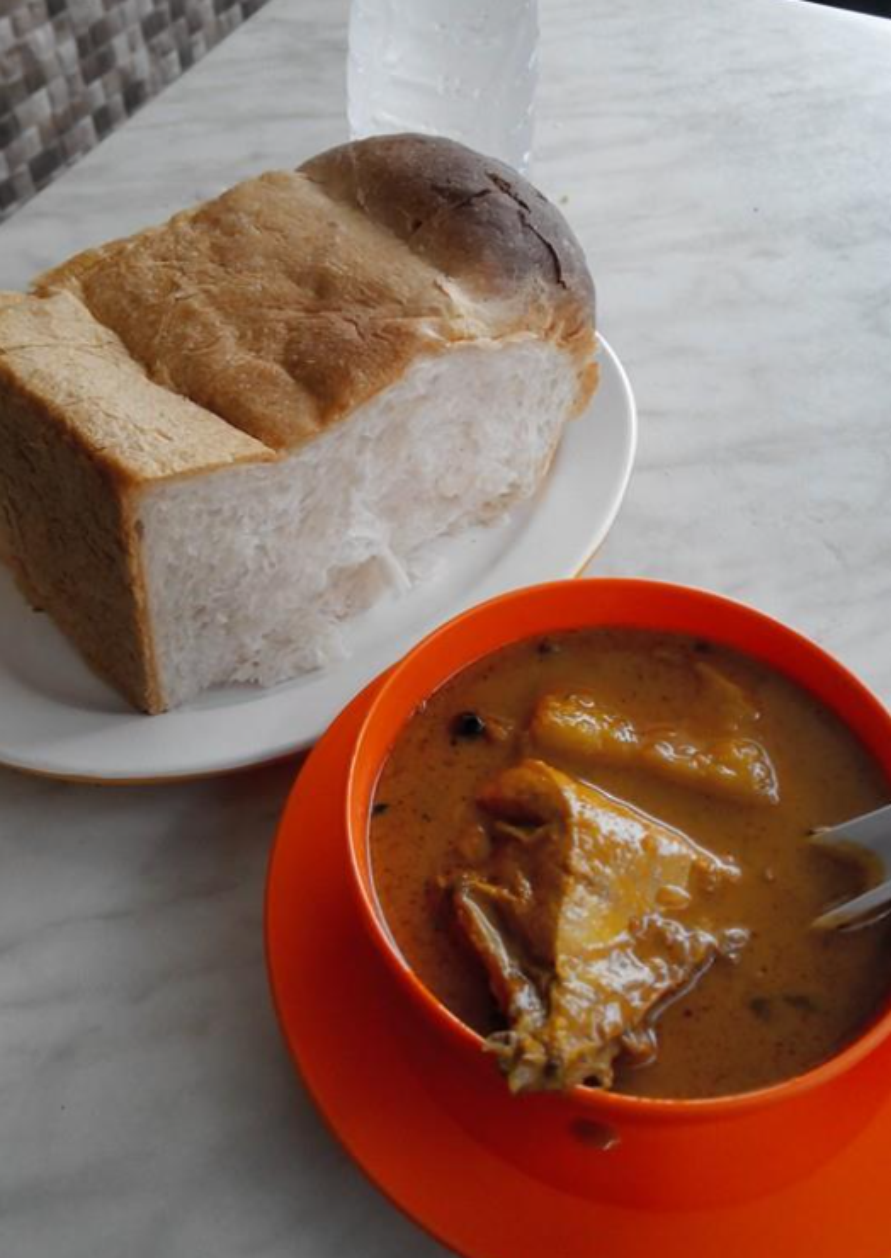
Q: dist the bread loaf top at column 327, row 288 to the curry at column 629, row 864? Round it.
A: The vector from the bread loaf top at column 327, row 288 to the curry at column 629, row 864 has a length of 22 centimeters.
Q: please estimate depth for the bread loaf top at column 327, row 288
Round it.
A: The depth at the bread loaf top at column 327, row 288 is 57 centimeters.
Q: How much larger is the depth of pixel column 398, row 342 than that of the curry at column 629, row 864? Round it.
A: The extra depth of pixel column 398, row 342 over the curry at column 629, row 864 is 13 centimeters.
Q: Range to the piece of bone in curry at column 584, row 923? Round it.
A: The piece of bone in curry at column 584, row 923 lies at roughly 41 centimeters from the camera.
